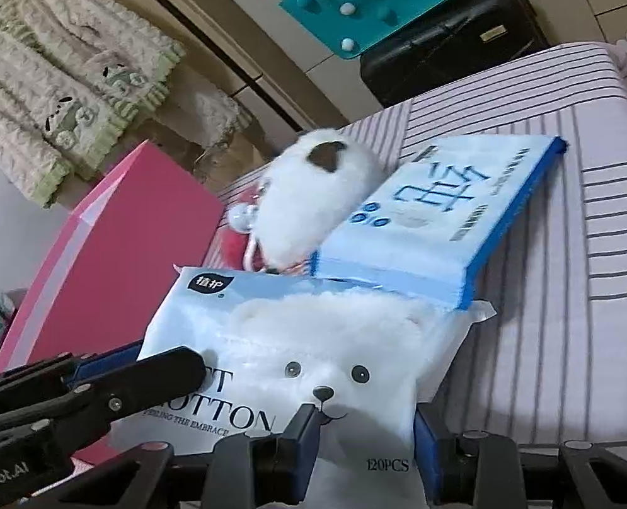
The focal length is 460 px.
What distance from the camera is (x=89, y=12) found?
1.04 metres

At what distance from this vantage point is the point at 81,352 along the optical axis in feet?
1.04

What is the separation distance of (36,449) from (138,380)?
0.05 meters

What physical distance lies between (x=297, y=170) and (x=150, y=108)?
3.547 ft

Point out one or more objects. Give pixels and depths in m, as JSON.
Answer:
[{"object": "striped bed", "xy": [588, 264], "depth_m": 0.167}, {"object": "blue tissue pack", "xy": [443, 214], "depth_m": 0.193}]

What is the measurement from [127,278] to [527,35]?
77.9 centimetres

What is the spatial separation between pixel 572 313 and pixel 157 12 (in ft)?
4.44

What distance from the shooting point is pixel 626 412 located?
0.406 feet

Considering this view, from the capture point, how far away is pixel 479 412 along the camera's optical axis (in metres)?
0.16

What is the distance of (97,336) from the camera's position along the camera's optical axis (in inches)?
13.09

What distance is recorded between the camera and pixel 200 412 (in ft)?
0.55

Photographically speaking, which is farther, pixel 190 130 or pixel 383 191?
pixel 190 130

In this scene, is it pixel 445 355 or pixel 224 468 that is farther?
pixel 445 355

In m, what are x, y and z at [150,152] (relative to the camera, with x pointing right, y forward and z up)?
(-0.155, 0.419, 0.099)

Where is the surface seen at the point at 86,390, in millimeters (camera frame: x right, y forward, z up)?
(-78, 139, -43)

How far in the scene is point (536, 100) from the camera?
25.6 centimetres

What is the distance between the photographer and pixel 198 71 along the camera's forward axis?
1.34 metres

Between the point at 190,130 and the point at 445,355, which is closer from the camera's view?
the point at 445,355
